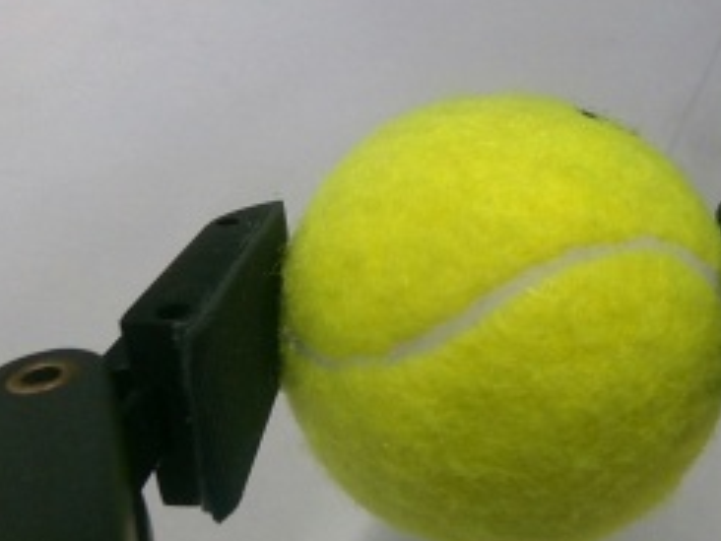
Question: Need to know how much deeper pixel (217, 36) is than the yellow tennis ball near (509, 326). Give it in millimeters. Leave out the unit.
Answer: 221

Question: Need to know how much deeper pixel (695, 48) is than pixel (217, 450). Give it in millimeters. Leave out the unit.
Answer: 207

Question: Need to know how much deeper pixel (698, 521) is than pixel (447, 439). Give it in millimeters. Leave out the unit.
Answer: 116

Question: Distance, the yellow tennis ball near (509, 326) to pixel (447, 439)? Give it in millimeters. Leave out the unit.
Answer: 13

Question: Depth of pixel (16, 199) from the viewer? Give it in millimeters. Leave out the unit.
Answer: 238

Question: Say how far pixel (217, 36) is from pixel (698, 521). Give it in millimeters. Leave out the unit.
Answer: 256

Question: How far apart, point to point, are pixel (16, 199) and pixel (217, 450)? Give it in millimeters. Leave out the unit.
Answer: 195

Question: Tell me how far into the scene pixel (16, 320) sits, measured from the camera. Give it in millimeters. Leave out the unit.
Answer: 215

